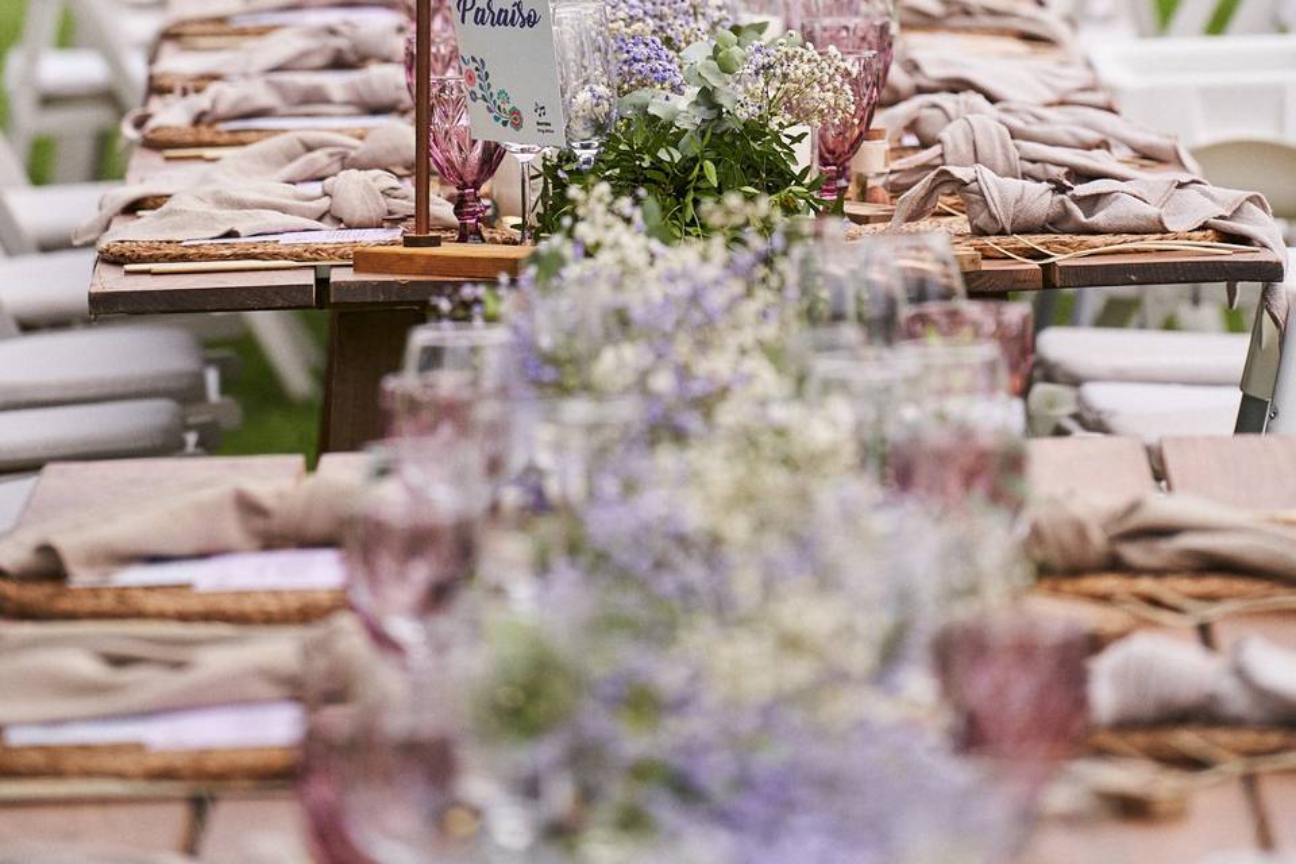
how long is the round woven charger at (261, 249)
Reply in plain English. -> The estimate for the length of the round woven charger at (261, 249) is 35 cm.
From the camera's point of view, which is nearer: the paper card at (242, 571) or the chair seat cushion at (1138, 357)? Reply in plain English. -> When the paper card at (242, 571) and the chair seat cushion at (1138, 357) are compared by distance to the camera, the closer is the paper card.
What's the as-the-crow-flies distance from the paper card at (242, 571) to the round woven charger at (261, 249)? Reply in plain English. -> The distance separating the paper card at (242, 571) and the round woven charger at (261, 249) is roughly 71 cm.
